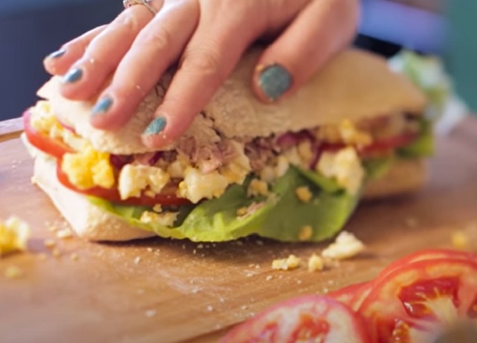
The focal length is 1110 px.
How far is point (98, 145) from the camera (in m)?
0.443
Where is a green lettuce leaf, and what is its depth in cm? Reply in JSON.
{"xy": [259, 220], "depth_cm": 47.0}
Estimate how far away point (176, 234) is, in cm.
45.4
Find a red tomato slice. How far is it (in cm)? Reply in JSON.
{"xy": [115, 194], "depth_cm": 45.1}
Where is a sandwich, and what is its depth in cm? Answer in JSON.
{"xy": [237, 158], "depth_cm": 46.7}
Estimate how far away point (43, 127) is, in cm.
44.6
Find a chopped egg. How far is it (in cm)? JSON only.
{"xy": [88, 168], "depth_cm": 44.6}
